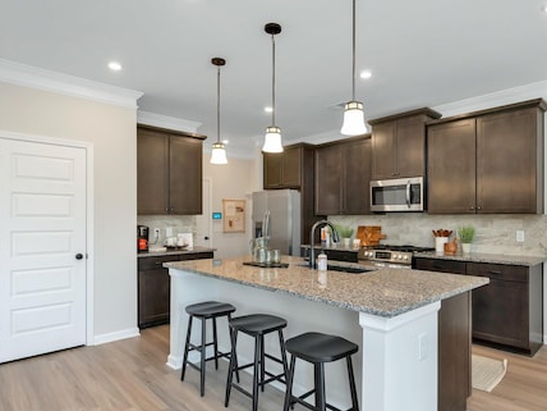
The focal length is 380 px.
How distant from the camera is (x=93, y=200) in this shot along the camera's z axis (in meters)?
4.08

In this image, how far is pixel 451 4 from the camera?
2393 millimetres

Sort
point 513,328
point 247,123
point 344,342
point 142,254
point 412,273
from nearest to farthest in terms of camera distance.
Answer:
point 344,342 < point 412,273 < point 513,328 < point 142,254 < point 247,123

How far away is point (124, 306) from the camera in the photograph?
4249mm

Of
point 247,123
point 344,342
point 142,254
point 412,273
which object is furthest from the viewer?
point 247,123

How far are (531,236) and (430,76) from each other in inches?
77.9

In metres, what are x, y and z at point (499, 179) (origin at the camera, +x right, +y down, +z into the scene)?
(2.34, -0.26, 3.72)

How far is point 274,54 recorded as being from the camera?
10.6 ft

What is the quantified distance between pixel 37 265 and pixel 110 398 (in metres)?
1.65

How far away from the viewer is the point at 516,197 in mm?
3591

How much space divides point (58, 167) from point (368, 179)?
359cm

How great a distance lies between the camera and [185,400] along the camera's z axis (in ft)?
8.92

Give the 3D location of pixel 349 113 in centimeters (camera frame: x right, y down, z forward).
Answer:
(48, -56, 233)

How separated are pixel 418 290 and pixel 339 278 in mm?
580

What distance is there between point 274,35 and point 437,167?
8.03ft

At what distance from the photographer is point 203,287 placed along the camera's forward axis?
347 centimetres

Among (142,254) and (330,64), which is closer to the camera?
(330,64)

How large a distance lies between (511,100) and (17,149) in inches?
192

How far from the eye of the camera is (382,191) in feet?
15.7

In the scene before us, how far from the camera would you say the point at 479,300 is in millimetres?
3571

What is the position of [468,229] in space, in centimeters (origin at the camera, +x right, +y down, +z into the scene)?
(223, 28, 411)

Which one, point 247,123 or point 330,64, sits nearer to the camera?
point 330,64

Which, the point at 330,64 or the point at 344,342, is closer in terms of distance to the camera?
the point at 344,342
